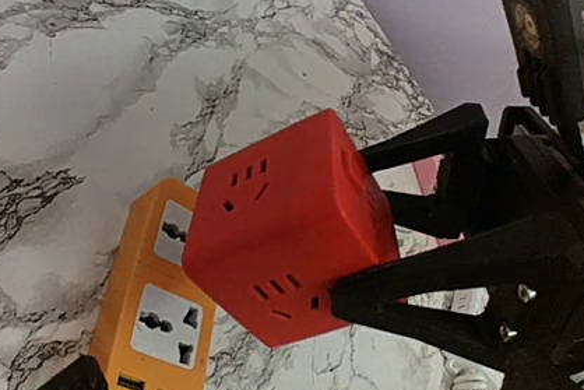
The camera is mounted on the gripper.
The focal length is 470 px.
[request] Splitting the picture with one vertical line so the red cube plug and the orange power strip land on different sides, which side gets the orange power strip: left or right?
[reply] left
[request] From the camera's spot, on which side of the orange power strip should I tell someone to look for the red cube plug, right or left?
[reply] right
